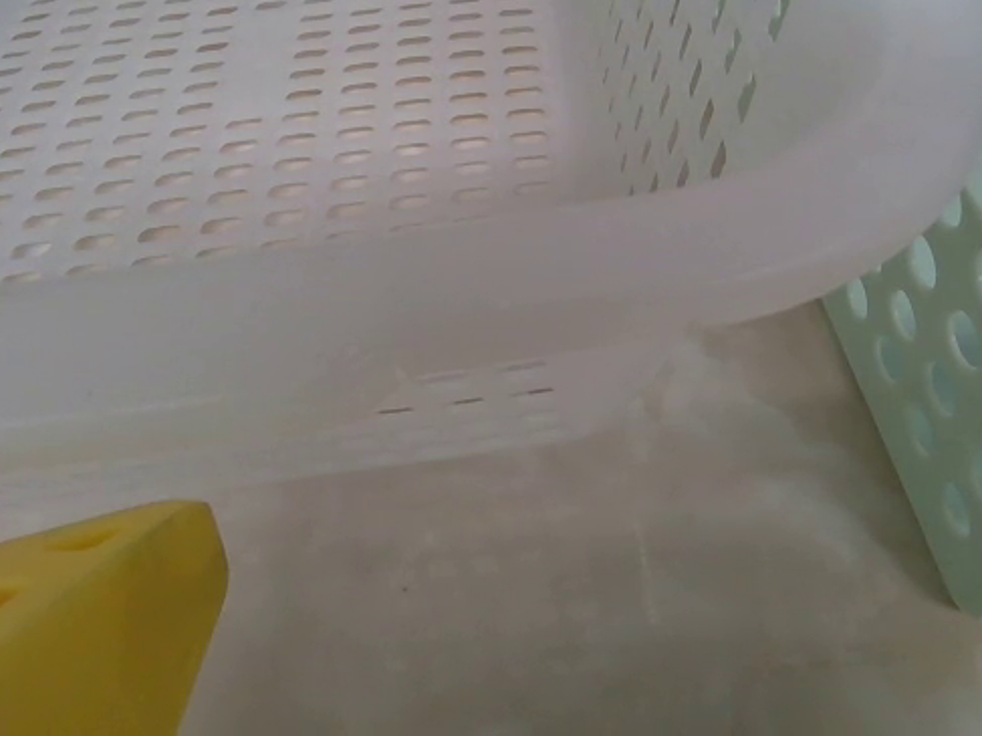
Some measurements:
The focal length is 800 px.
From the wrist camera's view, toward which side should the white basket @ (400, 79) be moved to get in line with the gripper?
Right
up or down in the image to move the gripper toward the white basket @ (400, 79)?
Up
